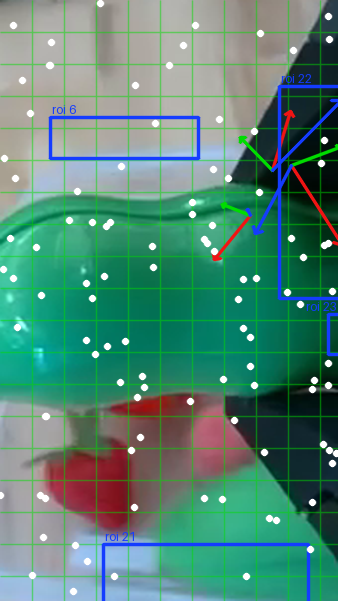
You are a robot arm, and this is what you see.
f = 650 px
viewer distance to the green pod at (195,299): 0.085 metres
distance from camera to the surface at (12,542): 0.259 metres
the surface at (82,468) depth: 0.239 metres
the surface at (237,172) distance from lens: 0.102 metres
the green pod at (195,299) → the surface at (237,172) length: 0.026 metres
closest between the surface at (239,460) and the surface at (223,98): The surface at (239,460)
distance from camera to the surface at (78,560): 0.249 metres
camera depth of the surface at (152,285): 0.084 metres
